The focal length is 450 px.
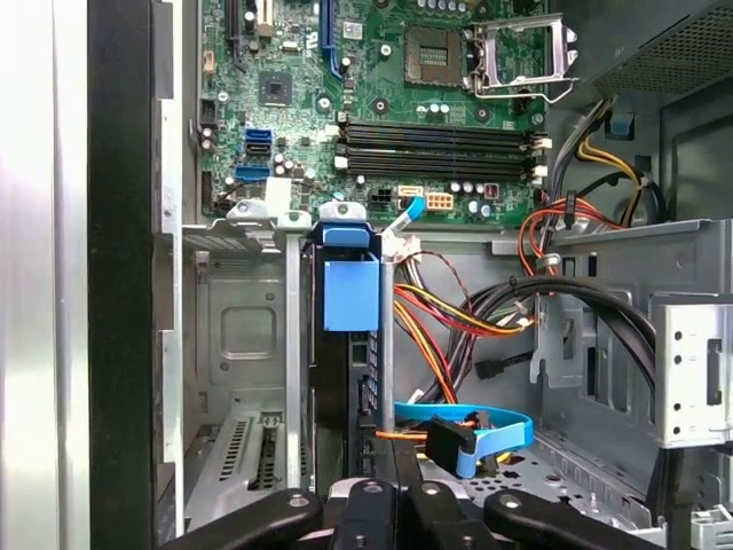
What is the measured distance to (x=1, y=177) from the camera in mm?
295

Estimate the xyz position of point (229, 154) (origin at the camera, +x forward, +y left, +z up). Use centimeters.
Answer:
(30.2, 9.2, 8.5)

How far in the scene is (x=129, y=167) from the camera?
0.474 ft

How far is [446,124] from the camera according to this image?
1.076 feet

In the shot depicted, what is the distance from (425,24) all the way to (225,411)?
311 mm

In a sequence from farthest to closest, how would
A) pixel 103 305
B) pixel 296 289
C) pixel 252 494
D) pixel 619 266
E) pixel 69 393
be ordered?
pixel 69 393
pixel 619 266
pixel 252 494
pixel 296 289
pixel 103 305

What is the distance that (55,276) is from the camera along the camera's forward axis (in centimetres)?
30.1

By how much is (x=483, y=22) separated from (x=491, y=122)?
0.072 meters

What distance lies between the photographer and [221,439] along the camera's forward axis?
263mm

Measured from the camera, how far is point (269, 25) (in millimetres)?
295

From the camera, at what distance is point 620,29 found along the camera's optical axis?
0.275 meters

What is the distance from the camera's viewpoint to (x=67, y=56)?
30.1 centimetres

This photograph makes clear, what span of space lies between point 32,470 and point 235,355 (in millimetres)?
151

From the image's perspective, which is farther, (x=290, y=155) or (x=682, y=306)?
(x=290, y=155)

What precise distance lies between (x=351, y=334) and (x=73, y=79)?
0.277 meters

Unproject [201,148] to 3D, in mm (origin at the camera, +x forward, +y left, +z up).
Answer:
(299, 110, 88)

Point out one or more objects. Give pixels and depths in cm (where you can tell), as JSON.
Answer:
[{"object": "disk", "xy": [349, 378], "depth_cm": 17.7}, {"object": "blue cable", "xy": [505, 437]}]

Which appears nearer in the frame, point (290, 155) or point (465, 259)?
point (290, 155)
